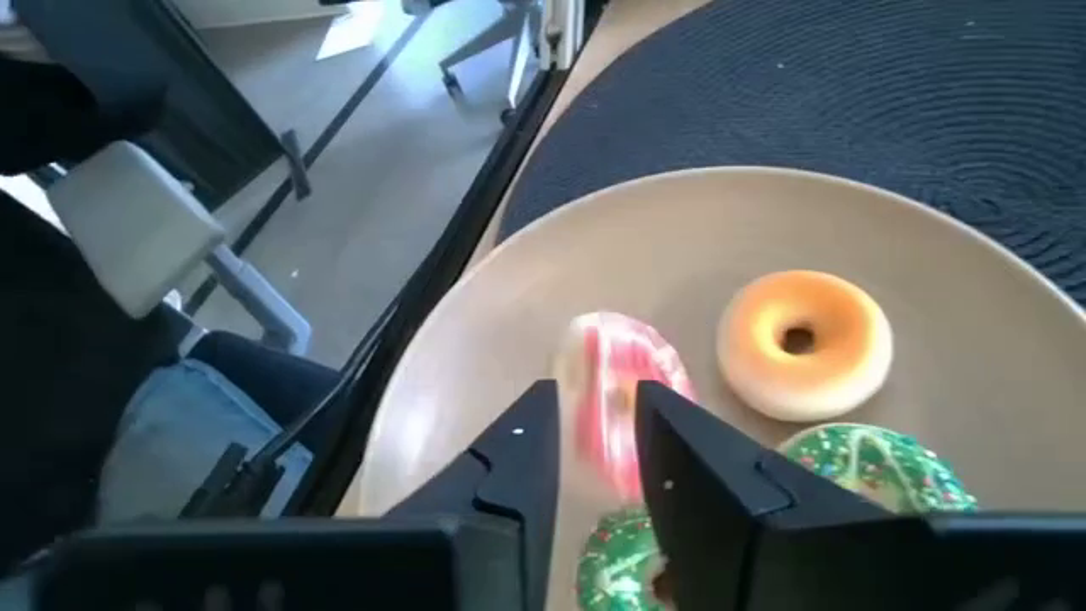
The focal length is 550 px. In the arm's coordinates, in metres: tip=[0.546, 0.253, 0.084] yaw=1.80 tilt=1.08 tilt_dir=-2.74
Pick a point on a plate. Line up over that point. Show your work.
Plate: pixel (1018, 321)
Spot straight below the gripper: (657, 514)
Offset right in the image: about 0.098 m
Offset up in the image: about 0.030 m
Image right, in the arm's axes = (cos(yaw), sin(yaw)) = (cos(1.80), sin(1.80)) = (-0.227, 0.974)
Image up, in the arm's axes = (-sin(yaw), cos(yaw)) = (-0.974, -0.227)
Move = offset right * image right + offset up * image up = 0.098 * (-0.227, 0.974) + 0.030 * (-0.974, -0.227) = (-0.051, 0.089) m
Goal = tip + move = (0.546, 0.253) + (-0.051, 0.089) = (0.495, 0.342) m
Distance to move = sqrt((-0.051)^2 + 0.089^2) = 0.103 m
Lined up to begin with (within 0.02 m)? 0.103 >= 0.02, so no
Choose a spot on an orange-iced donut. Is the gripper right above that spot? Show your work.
Orange-iced donut: pixel (803, 347)
Spot straight below the gripper: (657, 514)
Offset right in the image: about 0.048 m
Offset up in the image: about 0.036 m
Image right, in the arm's axes = (cos(yaw), sin(yaw)) = (cos(1.80), sin(1.80)) = (-0.227, 0.974)
Image up, in the arm's axes = (-sin(yaw), cos(yaw)) = (-0.974, -0.227)
Move = offset right * image right + offset up * image up = 0.048 * (-0.227, 0.974) + 0.036 * (-0.974, -0.227) = (-0.046, 0.039) m
Goal = tip + move = (0.546, 0.253) + (-0.046, 0.039) = (0.500, 0.292) m
Distance to move = sqrt((-0.046)^2 + 0.039^2) = 0.060 m
Lined up (within 0.02 m)? 0.060 >= 0.02, so no
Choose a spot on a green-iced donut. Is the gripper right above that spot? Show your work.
Green-iced donut: pixel (876, 467)
Spot straight below the gripper: (657, 514)
Offset right in the image: about 0.055 m
Offset up in the image: about -0.002 m
Image right, in the arm's axes = (cos(yaw), sin(yaw)) = (cos(1.80), sin(1.80)) = (-0.227, 0.974)
Image up, in the arm's axes = (-sin(yaw), cos(yaw)) = (-0.974, -0.227)
Move = offset right * image right + offset up * image up = 0.055 * (-0.227, 0.974) + (-0.002) * (-0.974, -0.227) = (-0.011, 0.054) m
Goal = tip + move = (0.546, 0.253) + (-0.011, 0.054) = (0.535, 0.307) m
Distance to move = sqrt((-0.011)^2 + 0.054^2) = 0.055 m
Lined up (within 0.02 m)? 0.055 >= 0.02, so no
